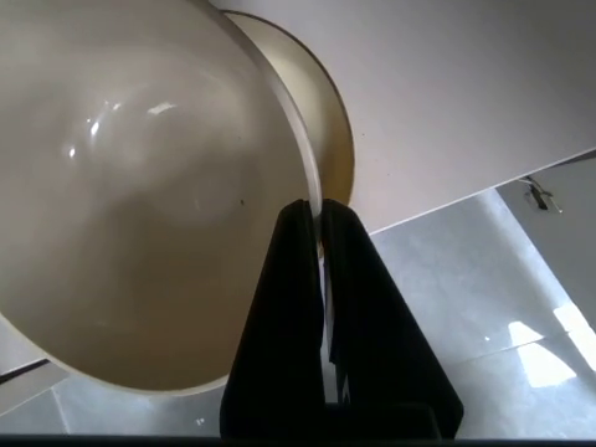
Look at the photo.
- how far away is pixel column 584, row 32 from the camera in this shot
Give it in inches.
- Around 7 inches
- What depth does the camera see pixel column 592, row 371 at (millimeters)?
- Around 538 millimeters
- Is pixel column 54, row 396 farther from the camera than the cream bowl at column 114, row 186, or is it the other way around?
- Pixel column 54, row 396
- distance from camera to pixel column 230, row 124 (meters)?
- Around 0.17 meters
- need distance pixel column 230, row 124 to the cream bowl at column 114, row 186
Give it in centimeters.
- Around 6 centimeters
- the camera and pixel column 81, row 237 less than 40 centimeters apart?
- Yes
